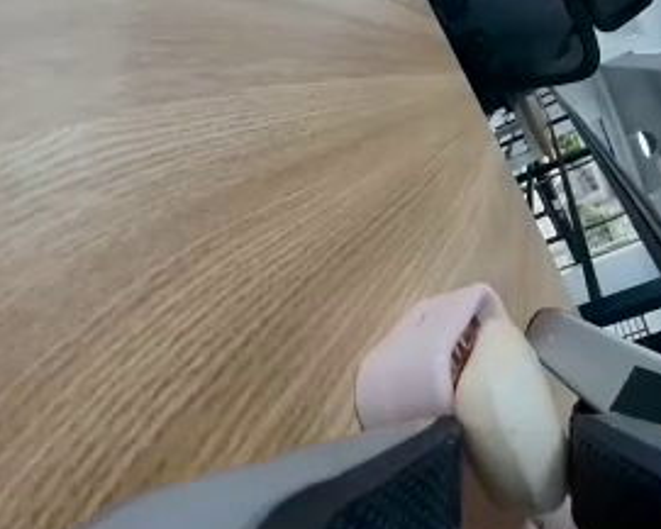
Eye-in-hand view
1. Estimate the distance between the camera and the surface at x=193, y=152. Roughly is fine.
Around 4 in
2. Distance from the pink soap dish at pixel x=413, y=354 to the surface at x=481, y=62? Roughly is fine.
Around 37 in
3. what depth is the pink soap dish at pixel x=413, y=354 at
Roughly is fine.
Around 5 in
